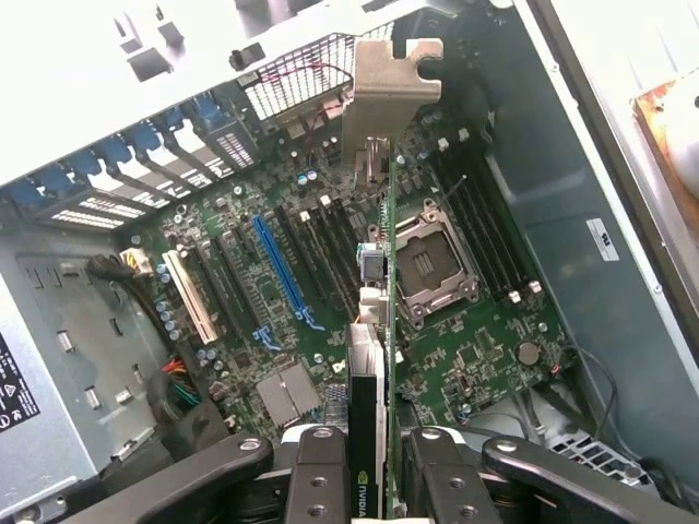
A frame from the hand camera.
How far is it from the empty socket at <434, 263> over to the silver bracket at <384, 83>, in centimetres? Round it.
28 cm
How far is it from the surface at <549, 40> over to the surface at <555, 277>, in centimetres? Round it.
20 cm
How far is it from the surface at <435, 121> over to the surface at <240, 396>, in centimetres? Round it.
30 cm
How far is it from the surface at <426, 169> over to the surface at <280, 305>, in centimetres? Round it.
18 cm
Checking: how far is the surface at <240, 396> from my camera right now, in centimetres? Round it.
38 cm
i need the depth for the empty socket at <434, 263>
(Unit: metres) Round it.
0.38 m
